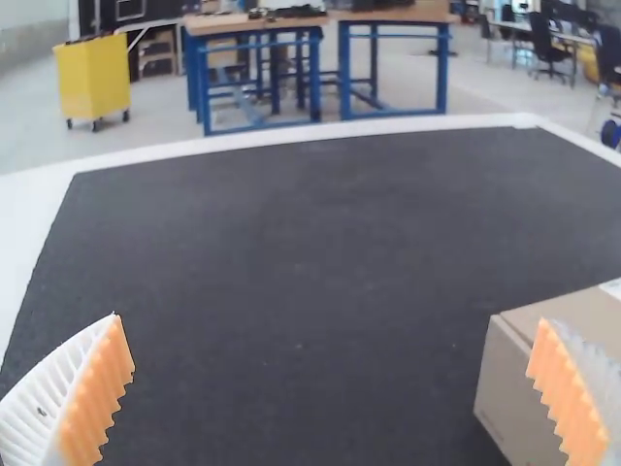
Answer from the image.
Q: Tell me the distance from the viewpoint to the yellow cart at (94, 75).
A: The depth is 4.10 meters.
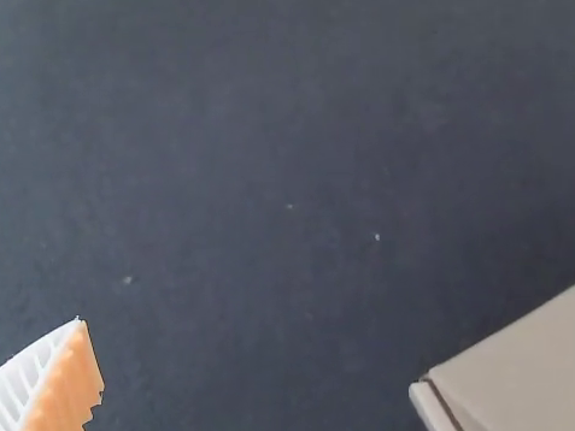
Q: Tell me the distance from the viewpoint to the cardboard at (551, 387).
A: The depth is 0.21 meters.
